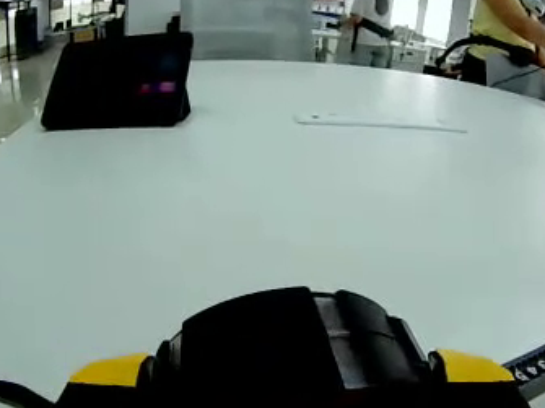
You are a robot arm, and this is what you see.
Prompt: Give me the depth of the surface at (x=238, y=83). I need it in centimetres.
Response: Its depth is about 71.1 centimetres.

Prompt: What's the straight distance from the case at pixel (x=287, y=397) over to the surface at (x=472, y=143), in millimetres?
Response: My estimate is 540 millimetres.

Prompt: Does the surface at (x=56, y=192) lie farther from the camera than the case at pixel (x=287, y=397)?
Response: yes

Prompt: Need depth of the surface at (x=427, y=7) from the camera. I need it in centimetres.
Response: Depth: 526.7 centimetres.

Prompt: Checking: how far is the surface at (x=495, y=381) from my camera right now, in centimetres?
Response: About 7.0 centimetres.

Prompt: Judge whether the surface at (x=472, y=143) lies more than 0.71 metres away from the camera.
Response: no

